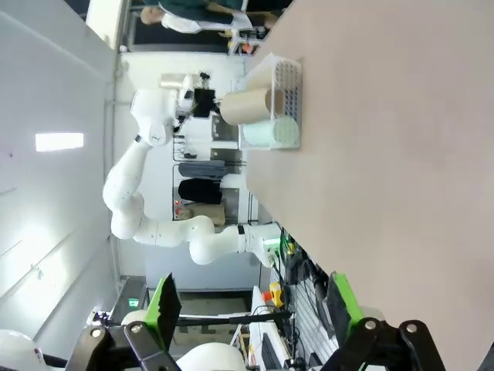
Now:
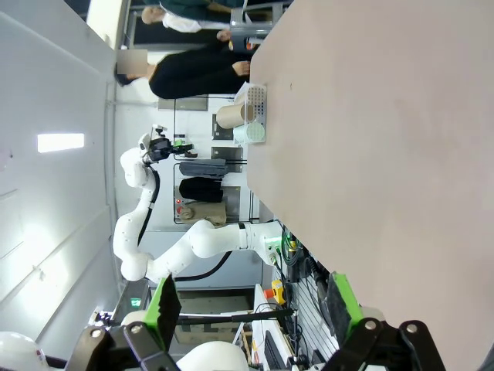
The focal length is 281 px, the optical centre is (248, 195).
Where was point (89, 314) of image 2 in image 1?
[87, 314]
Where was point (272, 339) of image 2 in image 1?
[269, 342]
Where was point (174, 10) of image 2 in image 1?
[173, 10]
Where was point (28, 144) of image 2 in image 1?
[27, 144]
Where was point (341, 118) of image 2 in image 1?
[341, 120]
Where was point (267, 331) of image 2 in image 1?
[264, 333]
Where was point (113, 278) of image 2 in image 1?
[110, 279]
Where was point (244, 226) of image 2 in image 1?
[243, 230]
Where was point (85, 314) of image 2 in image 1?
[83, 314]
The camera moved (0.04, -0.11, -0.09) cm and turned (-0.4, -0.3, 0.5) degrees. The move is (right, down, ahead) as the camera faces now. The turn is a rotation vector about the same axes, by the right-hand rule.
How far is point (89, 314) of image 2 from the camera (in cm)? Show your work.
Match in image 1: (87, 314)
Lens distortion: too large to triangulate
Estimated depth ≈ 279.3 cm
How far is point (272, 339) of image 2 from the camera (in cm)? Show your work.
Match in image 1: (269, 342)
Lens distortion: too large to triangulate
Estimated depth ≈ 108.8 cm
